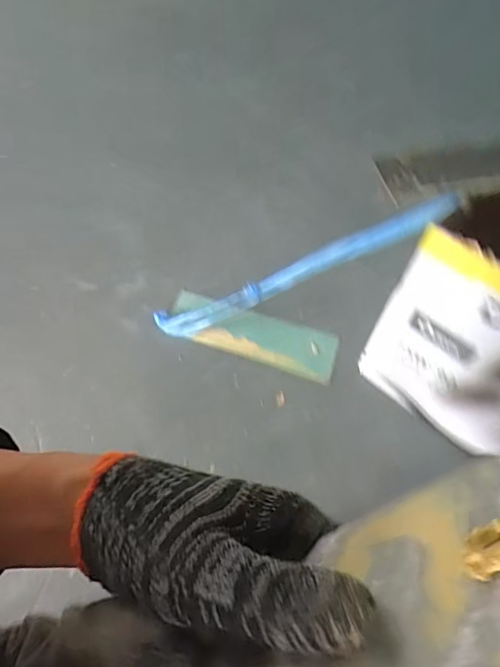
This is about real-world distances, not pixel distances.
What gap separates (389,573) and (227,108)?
3.786 ft

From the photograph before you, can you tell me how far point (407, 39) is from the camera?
1.08 meters

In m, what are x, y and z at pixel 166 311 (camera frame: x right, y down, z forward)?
(-0.152, -0.040, 0.930)

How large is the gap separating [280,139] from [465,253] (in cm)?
74.7

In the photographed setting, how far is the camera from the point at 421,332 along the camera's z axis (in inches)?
29.23

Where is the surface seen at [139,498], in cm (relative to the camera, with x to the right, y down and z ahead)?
(-4.4, 6.6, 20.4)

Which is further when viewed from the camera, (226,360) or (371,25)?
(371,25)

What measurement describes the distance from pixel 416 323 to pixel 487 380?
124mm

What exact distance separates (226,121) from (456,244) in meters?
0.74

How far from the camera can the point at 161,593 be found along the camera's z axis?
0.18 m

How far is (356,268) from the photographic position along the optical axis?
3.028ft

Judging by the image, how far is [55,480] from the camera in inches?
9.35

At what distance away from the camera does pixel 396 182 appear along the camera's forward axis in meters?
0.66

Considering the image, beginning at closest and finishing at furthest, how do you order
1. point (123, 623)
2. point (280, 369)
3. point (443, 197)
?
point (123, 623)
point (443, 197)
point (280, 369)

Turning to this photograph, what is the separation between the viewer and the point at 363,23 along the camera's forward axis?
100.3cm

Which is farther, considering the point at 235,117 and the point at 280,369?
the point at 235,117

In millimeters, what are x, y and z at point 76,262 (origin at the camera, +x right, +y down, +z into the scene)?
(-337, -139, 994)

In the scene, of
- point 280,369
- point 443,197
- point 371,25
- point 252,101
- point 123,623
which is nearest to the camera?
point 123,623

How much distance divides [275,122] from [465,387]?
0.77m

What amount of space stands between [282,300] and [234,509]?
0.81m

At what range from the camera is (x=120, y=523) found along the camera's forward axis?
200 mm

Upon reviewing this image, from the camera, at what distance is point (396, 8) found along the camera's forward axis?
1.01m

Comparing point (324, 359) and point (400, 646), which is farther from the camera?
point (324, 359)
